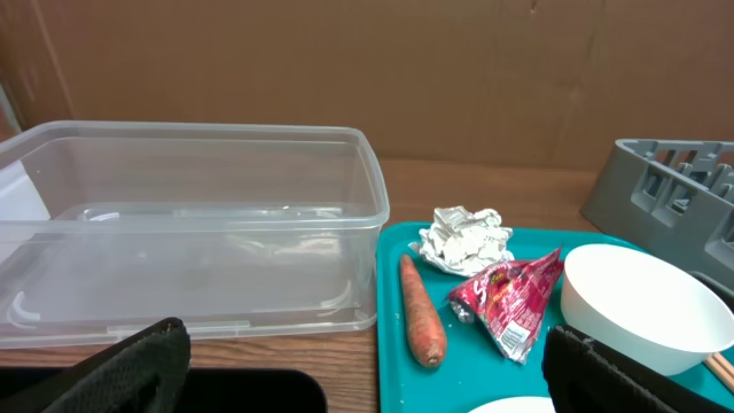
distance camera the spot at (18, 99)
Tell me briefly.
Answer:
Looks like 0.590m.
How far off is the spot at (407, 37) from the spot at (423, 186)? Answer in a sentence.
Answer:
They're about 0.215m apart.
Is distance camera to the spot at (418, 169) smaller than 0.4m? (yes/no)
Answer:
no
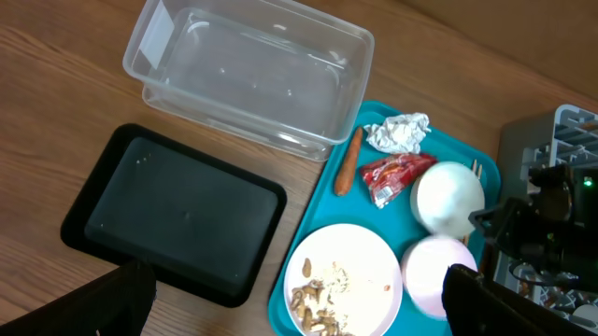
distance camera the spot at (374, 105)
Tell me briefly.
Answer:
Looks like 0.529m.
How far off is the spot at (25, 34) from the spot at (525, 18)? Answer in a sentence.
Answer:
They're about 0.831m apart.
Is distance camera to the spot at (500, 273) smaller than 0.29m? (yes/no)
Answer:
no
